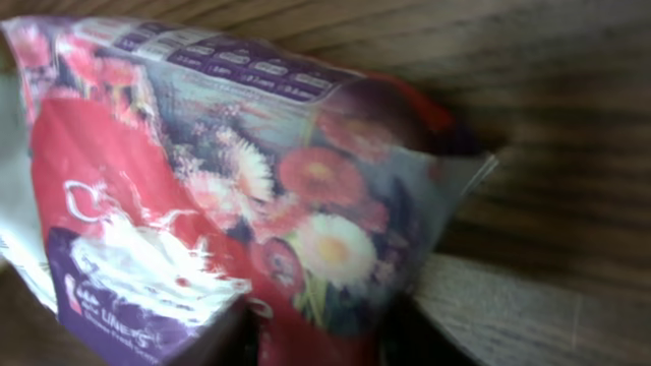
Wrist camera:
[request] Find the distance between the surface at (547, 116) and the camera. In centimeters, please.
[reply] About 8.6 centimeters from the camera.
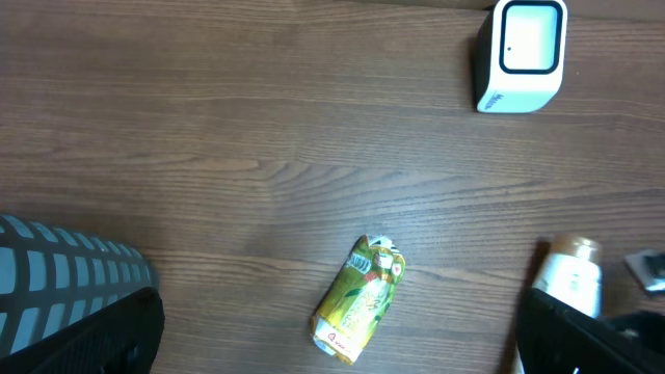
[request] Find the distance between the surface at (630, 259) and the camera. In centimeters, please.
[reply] About 33.9 centimeters from the camera.
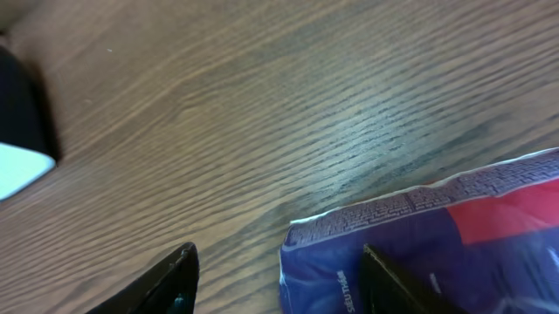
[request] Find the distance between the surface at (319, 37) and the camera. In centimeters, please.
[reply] About 17.0 centimeters from the camera.
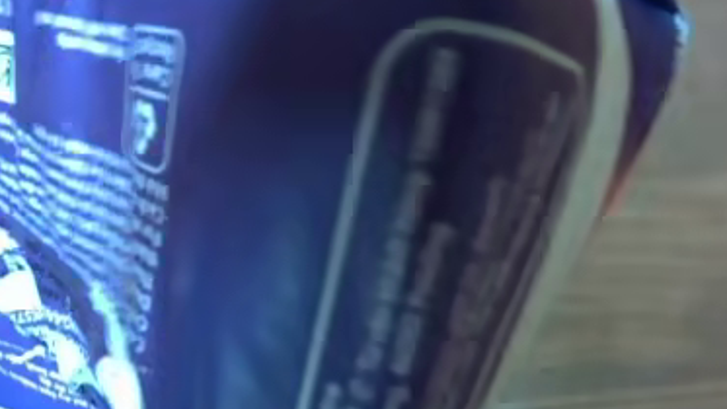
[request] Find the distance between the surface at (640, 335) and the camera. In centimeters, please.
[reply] About 26.1 centimeters from the camera.
